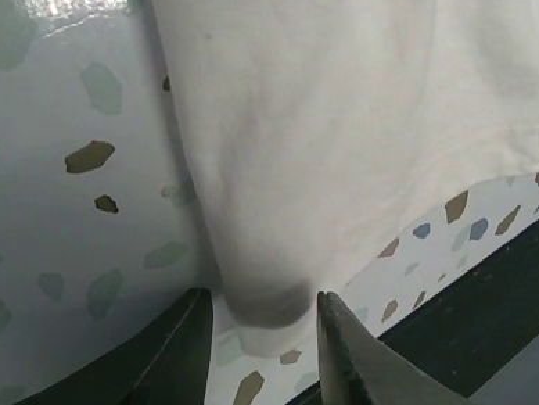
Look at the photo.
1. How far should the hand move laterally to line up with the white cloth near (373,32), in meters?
Right 0.028 m.
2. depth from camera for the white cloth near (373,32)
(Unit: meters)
0.130 m.
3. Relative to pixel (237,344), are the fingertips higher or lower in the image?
Higher.
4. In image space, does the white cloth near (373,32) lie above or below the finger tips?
Above.
